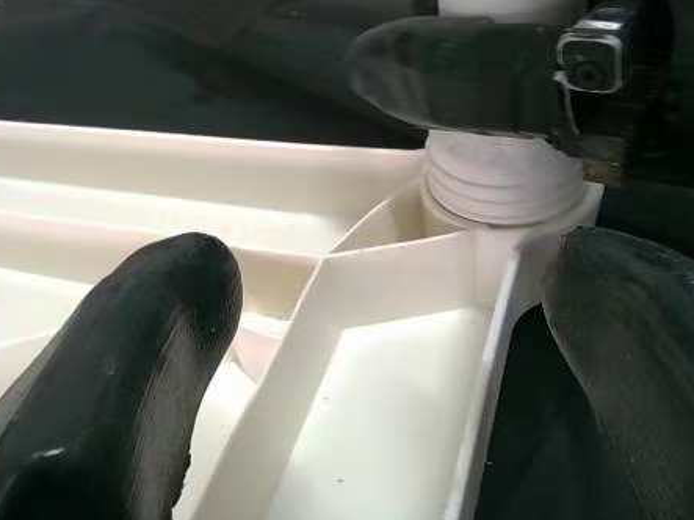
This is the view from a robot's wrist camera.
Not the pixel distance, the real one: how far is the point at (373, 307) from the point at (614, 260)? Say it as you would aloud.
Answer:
Four inches
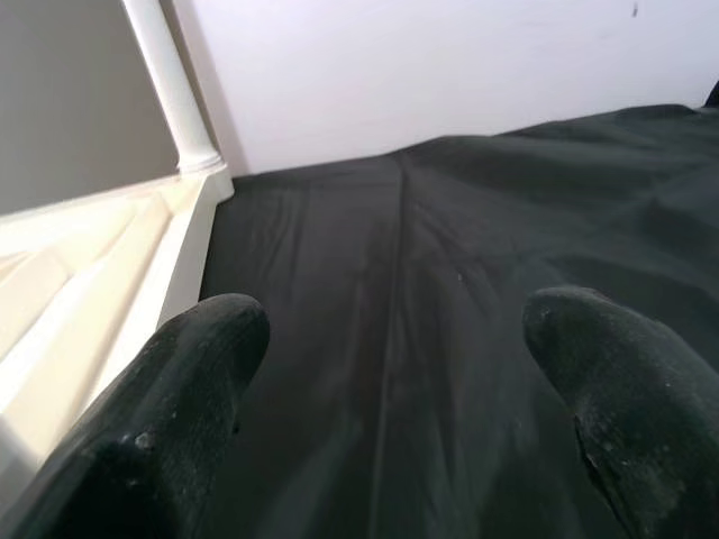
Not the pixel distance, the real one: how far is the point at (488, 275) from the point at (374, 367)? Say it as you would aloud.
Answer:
Four inches
